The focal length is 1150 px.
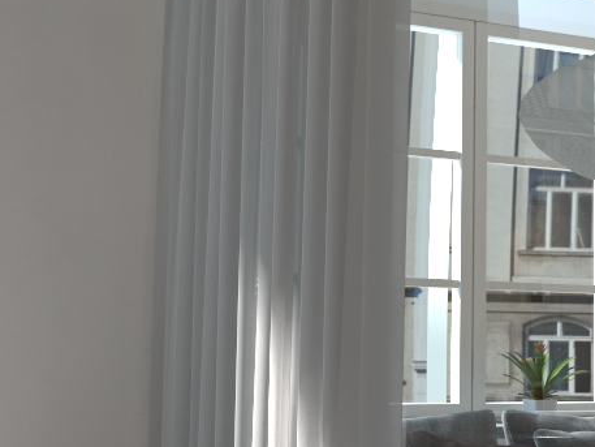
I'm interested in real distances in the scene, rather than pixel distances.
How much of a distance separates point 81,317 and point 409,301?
1.65 m

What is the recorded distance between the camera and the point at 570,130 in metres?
1.36

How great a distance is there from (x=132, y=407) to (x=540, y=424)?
2.05 meters

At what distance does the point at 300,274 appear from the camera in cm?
212

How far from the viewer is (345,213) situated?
1793mm

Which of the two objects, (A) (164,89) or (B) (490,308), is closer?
(B) (490,308)

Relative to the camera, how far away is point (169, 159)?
314 cm

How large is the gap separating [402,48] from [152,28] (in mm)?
1835

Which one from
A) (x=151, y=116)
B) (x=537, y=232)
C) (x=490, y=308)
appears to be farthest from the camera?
(x=151, y=116)

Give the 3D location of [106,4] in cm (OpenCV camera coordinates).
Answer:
(-53, -62, 337)

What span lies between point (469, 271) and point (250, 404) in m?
0.75

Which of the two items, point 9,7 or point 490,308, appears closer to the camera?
point 490,308

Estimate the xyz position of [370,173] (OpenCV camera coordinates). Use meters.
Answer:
(0.11, -0.07, 1.66)

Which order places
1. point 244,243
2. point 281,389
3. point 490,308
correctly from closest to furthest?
point 490,308 → point 281,389 → point 244,243

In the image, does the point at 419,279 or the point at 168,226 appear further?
the point at 168,226

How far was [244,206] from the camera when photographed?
2280mm

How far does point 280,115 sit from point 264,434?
1.92 feet

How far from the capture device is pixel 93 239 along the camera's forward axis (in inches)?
129

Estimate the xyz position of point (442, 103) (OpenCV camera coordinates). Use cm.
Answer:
(22, -18, 173)

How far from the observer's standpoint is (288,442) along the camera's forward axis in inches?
79.8

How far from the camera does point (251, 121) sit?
2.30 m

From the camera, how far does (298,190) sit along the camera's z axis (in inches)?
84.3

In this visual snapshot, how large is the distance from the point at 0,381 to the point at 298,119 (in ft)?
4.68
